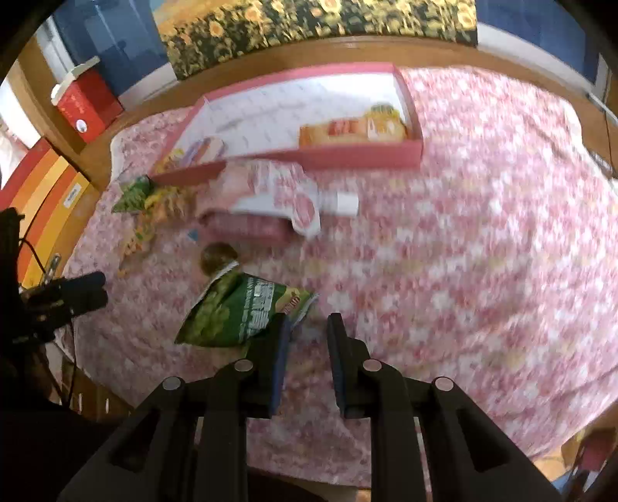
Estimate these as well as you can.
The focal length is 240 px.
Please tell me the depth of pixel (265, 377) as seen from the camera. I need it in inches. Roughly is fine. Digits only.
3
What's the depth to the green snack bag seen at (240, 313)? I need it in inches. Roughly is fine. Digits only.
5
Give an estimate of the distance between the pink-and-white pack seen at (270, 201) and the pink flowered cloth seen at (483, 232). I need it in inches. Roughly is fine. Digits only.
6
